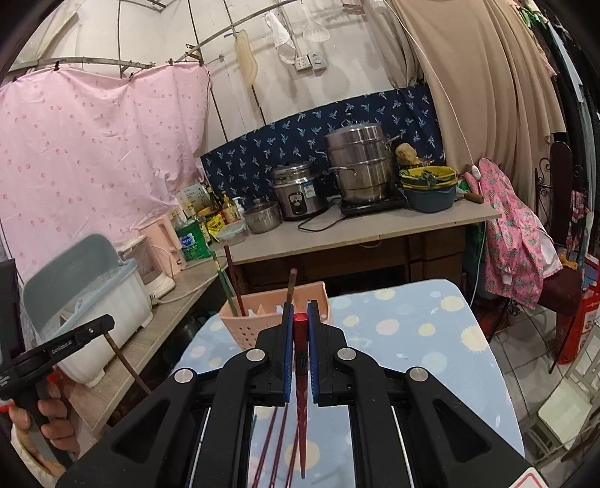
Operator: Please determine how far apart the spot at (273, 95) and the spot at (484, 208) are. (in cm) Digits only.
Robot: 127.0
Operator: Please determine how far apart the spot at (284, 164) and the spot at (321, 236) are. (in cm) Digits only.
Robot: 63.0
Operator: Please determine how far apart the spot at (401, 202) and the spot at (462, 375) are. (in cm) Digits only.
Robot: 75.8
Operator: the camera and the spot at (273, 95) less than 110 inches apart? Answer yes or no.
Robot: yes
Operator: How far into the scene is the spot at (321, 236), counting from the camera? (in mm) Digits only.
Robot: 859
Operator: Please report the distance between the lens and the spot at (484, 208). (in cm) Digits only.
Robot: 67.6
